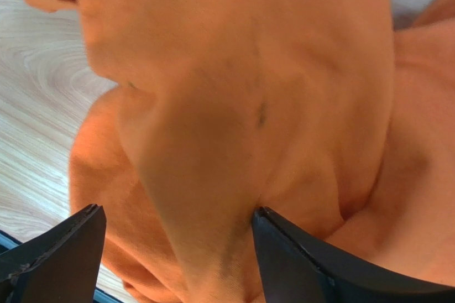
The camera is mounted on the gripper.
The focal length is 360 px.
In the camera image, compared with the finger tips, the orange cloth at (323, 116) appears higher.
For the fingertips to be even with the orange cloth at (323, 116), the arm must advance 2.3 cm.
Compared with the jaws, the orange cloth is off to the right.
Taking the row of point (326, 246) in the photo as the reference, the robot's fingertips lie above it.
